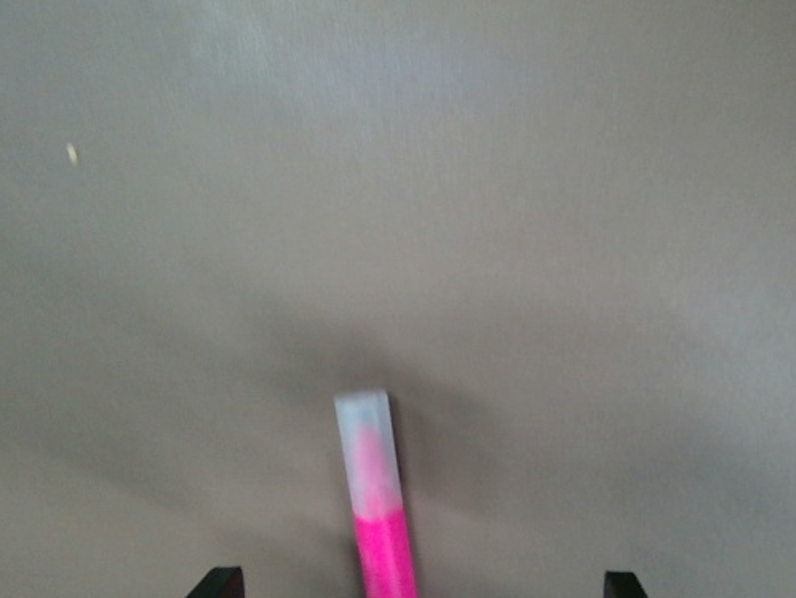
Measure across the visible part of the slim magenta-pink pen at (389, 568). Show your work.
Physical span: about 1.5 cm
Endpoints: (363, 573), (414, 565)
Span in the image = sqrt((414 - 363)^2 + (573 - 565)^2) = 52 px
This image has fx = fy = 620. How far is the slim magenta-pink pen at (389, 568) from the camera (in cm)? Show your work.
Distance from the camera = focal length * physical span / span in the image = 620 * 1.5 / 52 = 17.9 cm
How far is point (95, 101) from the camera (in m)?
0.162
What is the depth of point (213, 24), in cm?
15.9
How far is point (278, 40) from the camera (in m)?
0.160
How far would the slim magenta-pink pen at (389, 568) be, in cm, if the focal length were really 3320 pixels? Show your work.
Distance from the camera = focal length * physical span / span in the image = 3320 * 1.5 / 52 = 95.8 cm
